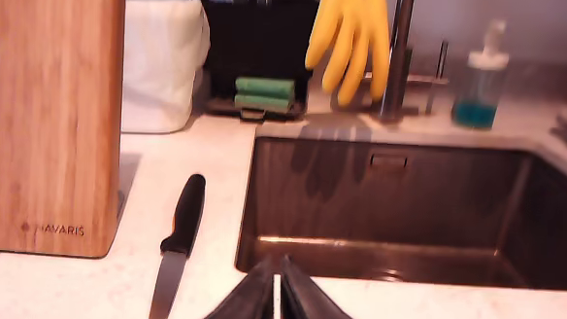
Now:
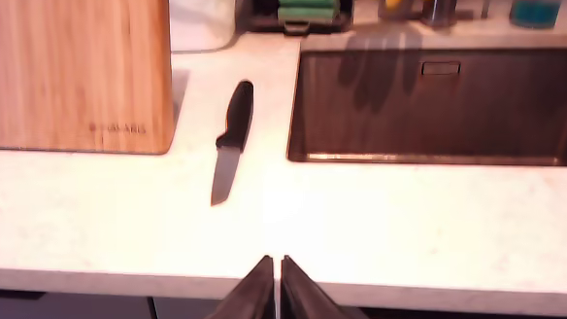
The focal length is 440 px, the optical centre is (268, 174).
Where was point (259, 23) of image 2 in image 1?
[216, 107]
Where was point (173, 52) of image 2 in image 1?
[125, 132]
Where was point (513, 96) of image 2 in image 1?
[456, 190]
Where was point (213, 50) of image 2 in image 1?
[167, 132]
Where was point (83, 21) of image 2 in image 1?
[26, 116]
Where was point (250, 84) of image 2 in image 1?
[202, 177]
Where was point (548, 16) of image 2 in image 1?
[486, 117]
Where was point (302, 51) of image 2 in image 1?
[257, 136]
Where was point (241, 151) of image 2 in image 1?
[187, 256]
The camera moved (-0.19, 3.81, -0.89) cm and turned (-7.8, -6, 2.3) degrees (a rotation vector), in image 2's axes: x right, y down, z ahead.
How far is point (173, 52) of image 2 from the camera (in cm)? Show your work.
In image 1: (125, 132)
Lens distortion: small
Without the rotation = (125, 132) rotated by (7.8, 6, -2.3) degrees = (169, 77)
Parallax in y = 77 - 52 = 25 px
Pixels from centre = 77 - 174 = -97 px
Depth = (focal length · move down - pixels from centre · move ahead) / parallax = (440 · 3.81 - (-97) · (-0.89)) / 25 = (1676.4 - 86.33) / 25 = 1590.07 / 25 = 63.6 cm
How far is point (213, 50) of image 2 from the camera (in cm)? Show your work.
In image 1: (167, 132)
Lens distortion: small
Without the rotation = (167, 132) rotated by (7.8, 6, -2.3) degrees = (210, 75)
Parallax in y = 75 - 50 = 25 px
Pixels from centre = 75 - 174 = -99 px
Depth = (focal length · move down - pixels from centre · move ahead) / parallax = (440 · 3.81 - (-99) · (-0.89)) / 25 = (1676.4 - 88.11) / 25 = 1588.29 / 25 = 63.5 cm
